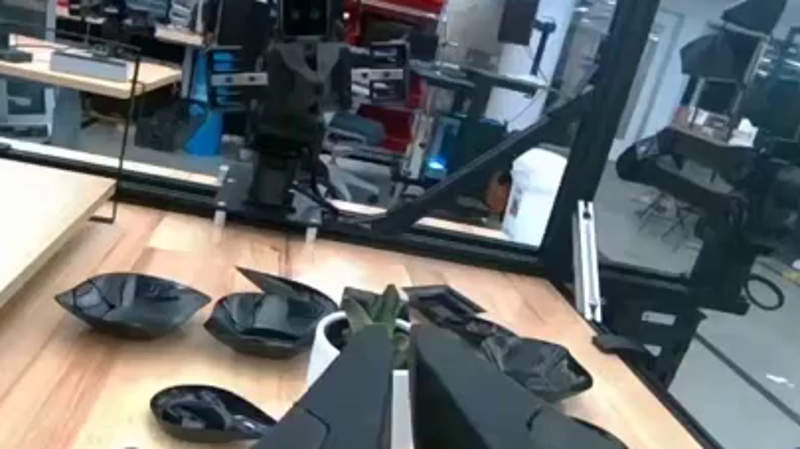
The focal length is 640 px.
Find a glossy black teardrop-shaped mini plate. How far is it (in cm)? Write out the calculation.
Location: (202, 412)
Endpoints: (153, 414), (267, 414)
Size in pixels = 267 − 153 = 114 px
Actual size ≈ 6.8 cm
Distance from the camera = focal length × actual size / size in pixels = 640 × 6.8 / 114 = 38.2 cm
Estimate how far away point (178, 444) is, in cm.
37.0
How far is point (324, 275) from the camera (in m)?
0.657
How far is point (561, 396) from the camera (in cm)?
48.8
